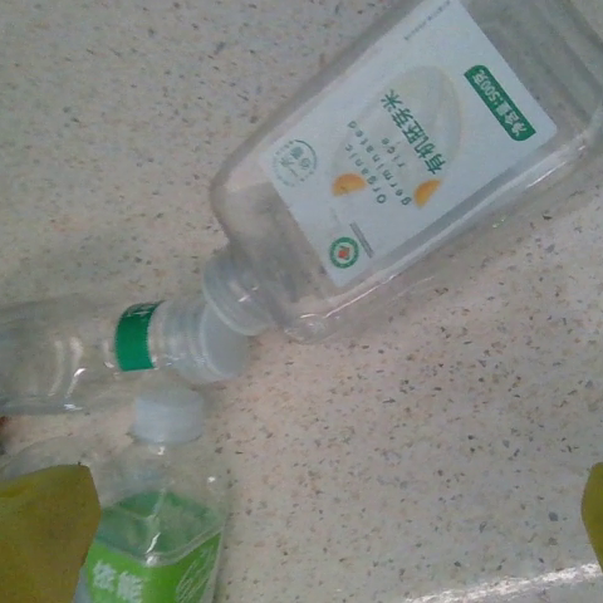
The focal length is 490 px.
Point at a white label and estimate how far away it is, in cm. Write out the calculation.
Position in the image: (434, 116)
Endpoints: (301, 229), (501, 57)
Span in the image = sqrt((501 - 301)^2 + (229 - 57)^2) = 264 px
Physical span ≈ 8.6 cm
Depth = focal length * physical span / span in the image = 490 * 8.6 / 264 = 16.0 cm
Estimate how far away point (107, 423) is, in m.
0.284
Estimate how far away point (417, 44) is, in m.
0.160
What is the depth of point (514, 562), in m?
0.203
